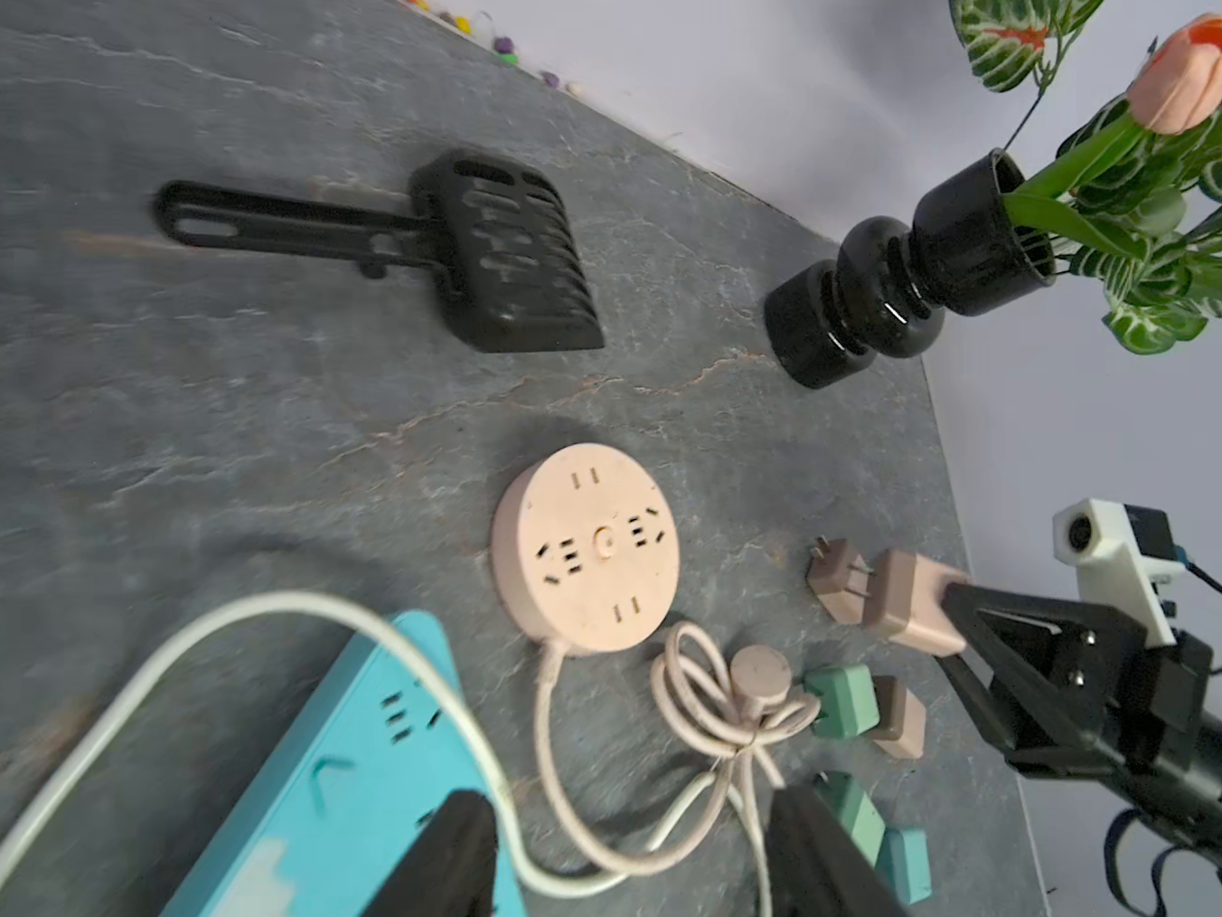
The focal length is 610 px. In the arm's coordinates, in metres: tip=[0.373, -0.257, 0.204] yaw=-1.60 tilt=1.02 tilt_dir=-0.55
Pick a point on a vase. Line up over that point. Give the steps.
Vase: at (863, 307)
Where the gripper would land: (621, 819)
Error right in the picture ≈ 0.303 m
Error up in the picture ≈ 0.276 m
Picture right, in the arm's axes = (cos(yaw), sin(yaw)) = (cos(-1.60), sin(-1.60)) = (-0.029, -1.000)
Picture up, in the arm's axes = (-sin(yaw), cos(yaw)) = (1.000, -0.029)
Move = error right × picture right + error up × picture up = 0.303 × (-0.029, -1.000) + 0.276 × (1.000, -0.029) = (0.267, -0.311) m
Target = tip + move = (0.373, -0.257) + (0.267, -0.311) = (0.640, -0.568) m
Length of the move = √(0.267² + (-0.311)²) = 0.410 m
Lined up already (within 0.02 m)? 0.410 ≥ 0.02, so no
